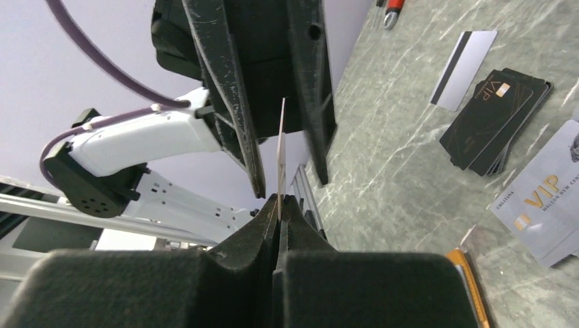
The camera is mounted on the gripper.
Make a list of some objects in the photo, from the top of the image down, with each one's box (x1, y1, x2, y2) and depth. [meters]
- black VIP card: [469, 68, 550, 176], 0.256 m
- black VIP card: [440, 70, 533, 169], 0.262 m
- silver VIP card: [491, 120, 579, 266], 0.209 m

